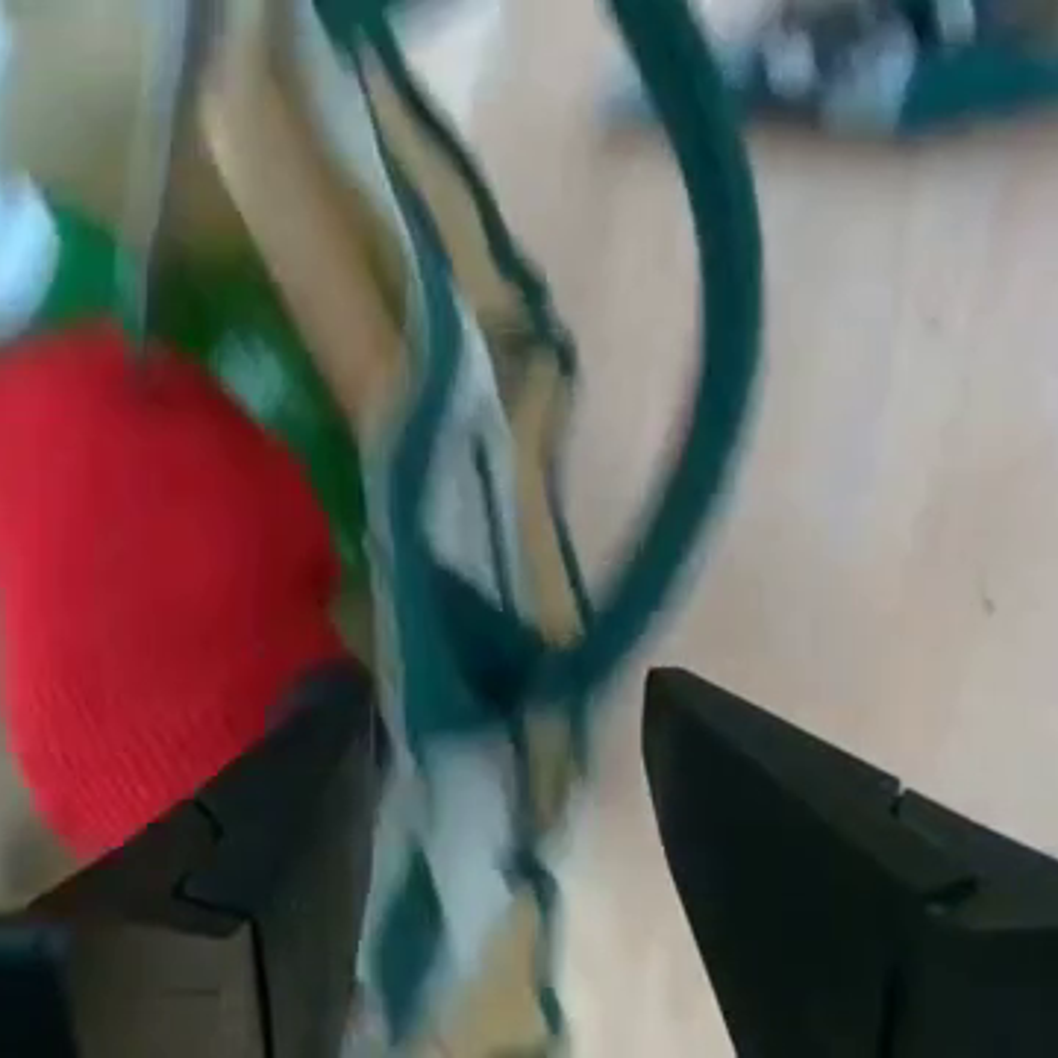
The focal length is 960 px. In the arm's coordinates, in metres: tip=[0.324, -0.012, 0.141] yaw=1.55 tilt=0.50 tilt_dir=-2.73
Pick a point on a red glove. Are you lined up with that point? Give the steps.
Red glove: at (95, 471)
Where the gripper would land: (576, 666)
Gap right in the image ≈ -0.063 m
Gap up in the image ≈ 0.032 m
Image right, in the arm's axes = (cos(yaw), sin(yaw)) = (cos(1.55), sin(1.55)) = (0.021, 1.000)
Image up, in the arm's axes = (-sin(yaw), cos(yaw)) = (-1.000, 0.021)
Move = gap right × image right + gap up × image up = -0.063 × (0.021, 1.000) + 0.032 × (-1.000, 0.021) = (-0.033, -0.062) m
Goal = tip + move = (0.324, -0.012) + (-0.033, -0.062) = (0.291, -0.074) m
Distance to move = √((-0.033)² + (-0.062)²) = 0.070 m
Lined up (within 0.02 m)? 0.070 ≥ 0.02, so no
